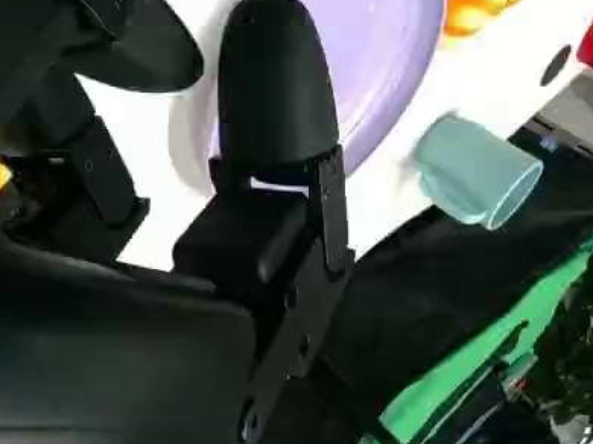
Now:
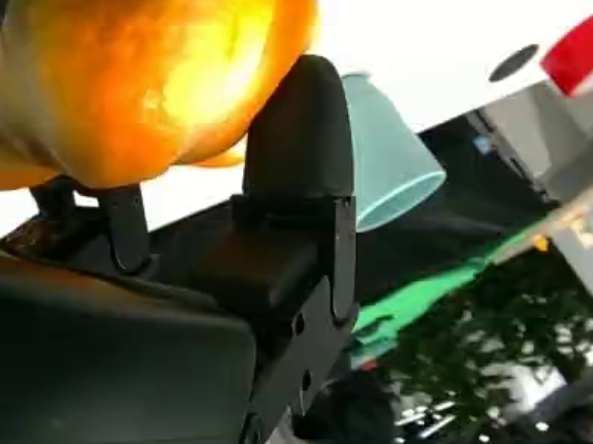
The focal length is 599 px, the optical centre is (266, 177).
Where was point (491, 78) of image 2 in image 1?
[542, 82]
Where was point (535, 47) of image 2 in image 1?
[569, 47]
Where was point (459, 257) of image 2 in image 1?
[571, 245]
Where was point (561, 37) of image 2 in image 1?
[587, 31]
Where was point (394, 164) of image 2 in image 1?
[504, 168]
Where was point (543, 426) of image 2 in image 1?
out of view
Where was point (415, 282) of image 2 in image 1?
[539, 280]
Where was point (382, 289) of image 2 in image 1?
[512, 295]
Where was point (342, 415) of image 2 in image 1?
out of view
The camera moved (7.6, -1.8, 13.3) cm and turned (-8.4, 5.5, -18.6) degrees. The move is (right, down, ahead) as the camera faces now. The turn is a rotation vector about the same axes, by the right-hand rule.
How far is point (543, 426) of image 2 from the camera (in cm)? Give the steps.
In image 1: out of view, so can't triangulate
Depth by eye ≈ 469.5 cm
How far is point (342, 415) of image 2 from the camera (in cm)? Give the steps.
In image 1: out of view, so can't triangulate
Depth by eye ≈ 317.6 cm
